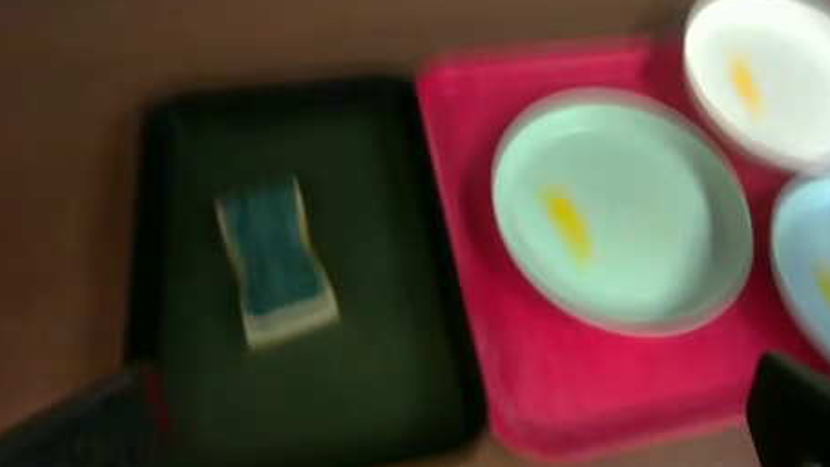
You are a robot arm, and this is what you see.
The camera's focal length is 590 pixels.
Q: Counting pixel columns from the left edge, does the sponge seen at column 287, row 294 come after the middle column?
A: no
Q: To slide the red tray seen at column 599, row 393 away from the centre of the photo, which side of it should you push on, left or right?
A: left
